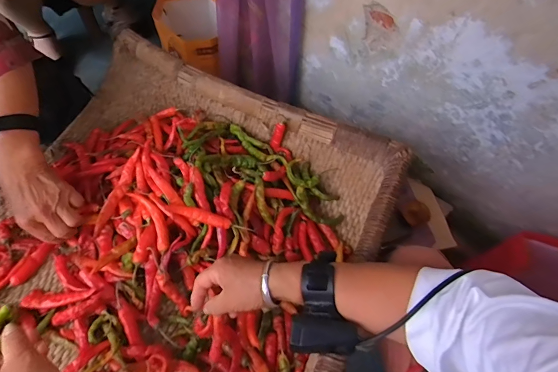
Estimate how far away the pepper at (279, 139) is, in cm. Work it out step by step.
Opposite edges: (280, 122), (287, 160)
Physical span ≈ 6.9 cm
Span in pixels = √((287 - 280)² + (160 - 122)²) = 39 px
Focal length ≈ 340 px
Distance = focal length · physical span / span in pixels = 340 · 6.9 / 39 = 60.2 cm
